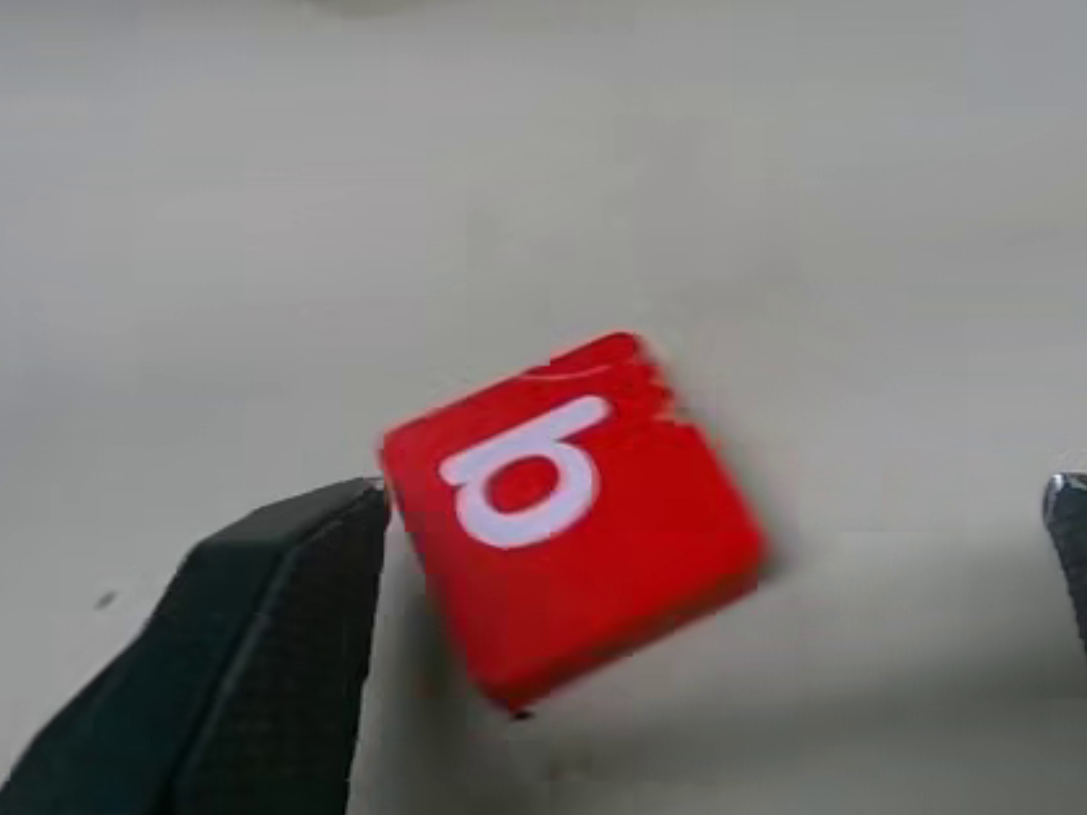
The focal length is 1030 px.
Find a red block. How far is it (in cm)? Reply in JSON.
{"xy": [577, 523], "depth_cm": 10.6}
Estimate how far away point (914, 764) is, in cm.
9.7
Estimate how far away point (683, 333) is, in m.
0.126
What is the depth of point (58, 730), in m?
0.061
